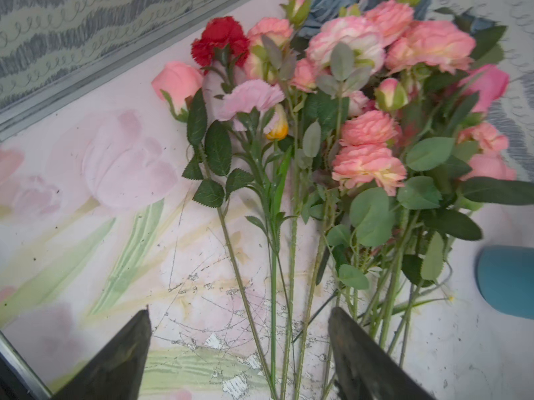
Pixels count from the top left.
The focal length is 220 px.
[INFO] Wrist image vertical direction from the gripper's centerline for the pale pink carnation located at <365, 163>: up
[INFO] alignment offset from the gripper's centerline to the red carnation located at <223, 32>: left by 2 cm, then up by 13 cm
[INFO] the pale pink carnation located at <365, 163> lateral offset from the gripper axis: right by 13 cm
